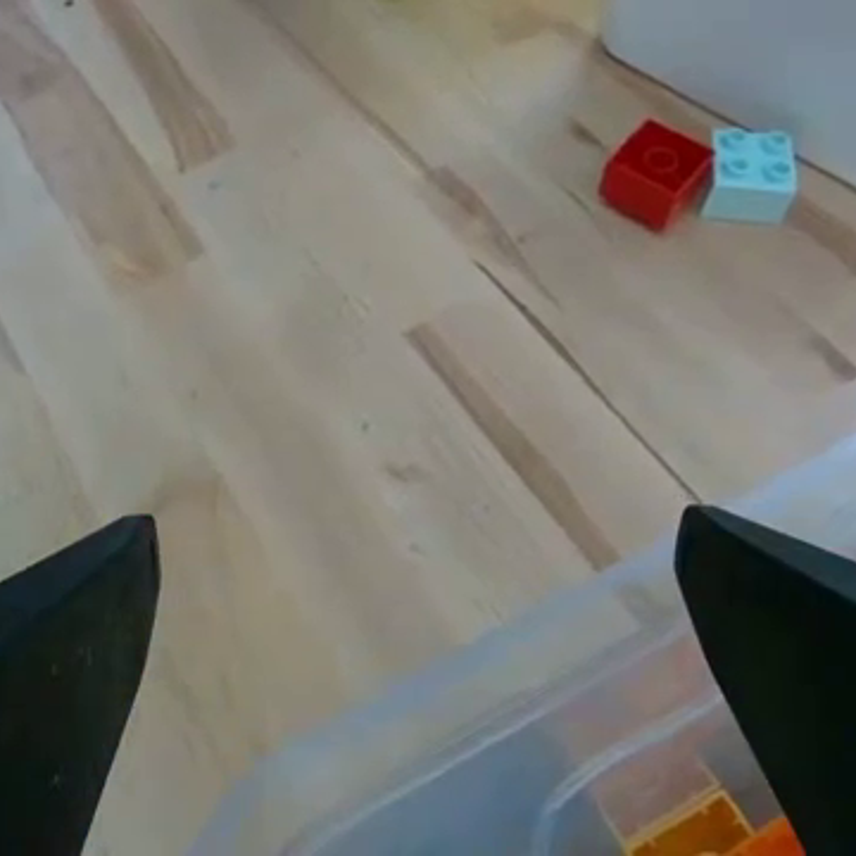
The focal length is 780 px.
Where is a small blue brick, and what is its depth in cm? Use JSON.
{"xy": [752, 193], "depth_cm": 30.6}
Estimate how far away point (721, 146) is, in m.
0.313
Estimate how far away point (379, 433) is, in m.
0.284
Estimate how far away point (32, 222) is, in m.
0.339
